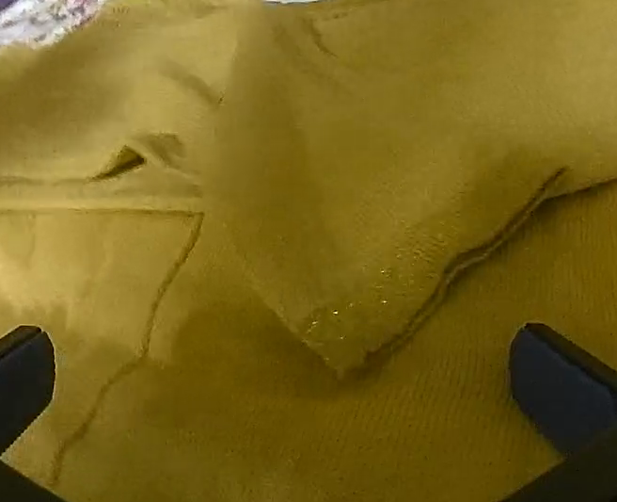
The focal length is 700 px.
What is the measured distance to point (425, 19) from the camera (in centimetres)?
25.0

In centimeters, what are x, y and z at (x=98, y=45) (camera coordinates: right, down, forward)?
(-11.0, -10.5, 34.2)

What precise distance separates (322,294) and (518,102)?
8.3cm

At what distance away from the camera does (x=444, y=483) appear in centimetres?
12.7

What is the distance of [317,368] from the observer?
160 millimetres

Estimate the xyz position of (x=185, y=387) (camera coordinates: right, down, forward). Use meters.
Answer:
(-0.030, 0.034, 0.168)

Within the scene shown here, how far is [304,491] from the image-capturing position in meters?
0.136

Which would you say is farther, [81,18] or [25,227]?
[81,18]

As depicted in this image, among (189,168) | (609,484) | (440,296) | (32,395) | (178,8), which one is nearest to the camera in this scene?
(609,484)

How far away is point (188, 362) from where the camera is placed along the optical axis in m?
0.174

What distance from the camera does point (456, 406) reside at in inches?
5.50

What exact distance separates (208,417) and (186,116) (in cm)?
13.2

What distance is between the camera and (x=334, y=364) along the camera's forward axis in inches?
6.13

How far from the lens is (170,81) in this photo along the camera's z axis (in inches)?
11.06

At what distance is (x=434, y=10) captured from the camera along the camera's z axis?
253 millimetres

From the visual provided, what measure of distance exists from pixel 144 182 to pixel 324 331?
9.8 cm

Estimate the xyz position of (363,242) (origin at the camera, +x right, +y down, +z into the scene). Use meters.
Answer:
(0.014, -0.002, 0.182)

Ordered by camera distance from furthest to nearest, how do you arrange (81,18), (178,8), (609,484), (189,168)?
(81,18) > (178,8) > (189,168) > (609,484)

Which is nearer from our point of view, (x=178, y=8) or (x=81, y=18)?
(x=178, y=8)

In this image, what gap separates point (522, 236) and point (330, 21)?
0.150 metres

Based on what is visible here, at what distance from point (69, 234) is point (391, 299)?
4.78 inches
